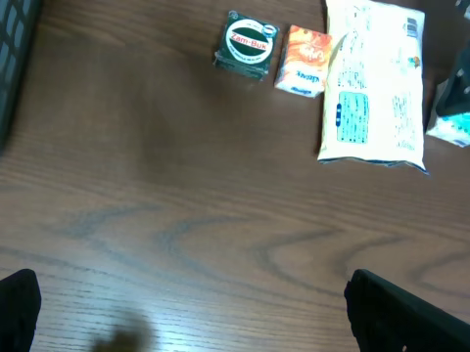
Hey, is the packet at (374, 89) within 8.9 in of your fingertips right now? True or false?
False.
